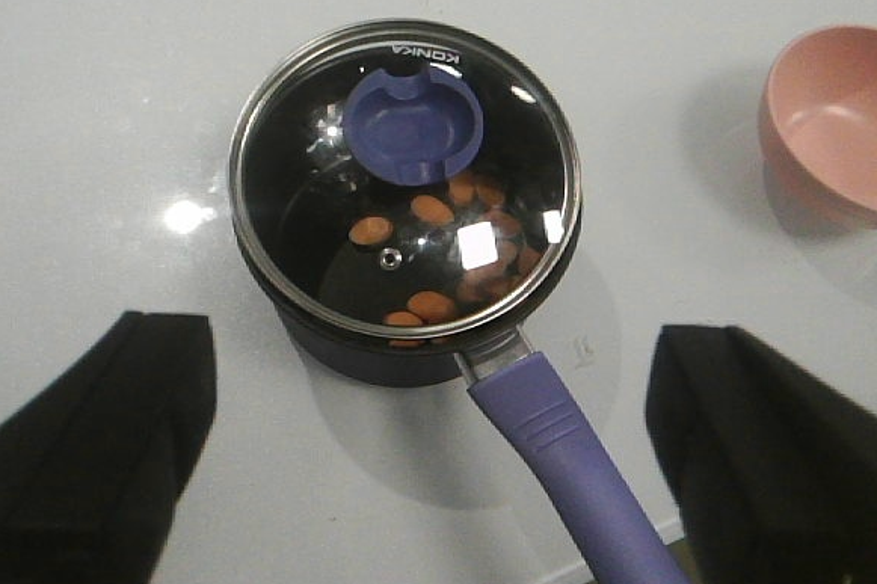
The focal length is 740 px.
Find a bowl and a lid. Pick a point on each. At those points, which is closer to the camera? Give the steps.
Bowl: pixel (838, 97), depth ≈ 48.7 cm
Lid: pixel (405, 160), depth ≈ 31.4 cm
Comparison: 31.4 < 48.7
Closer to the camera: lid
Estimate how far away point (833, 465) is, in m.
0.076
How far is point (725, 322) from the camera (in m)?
0.431
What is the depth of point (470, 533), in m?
0.376
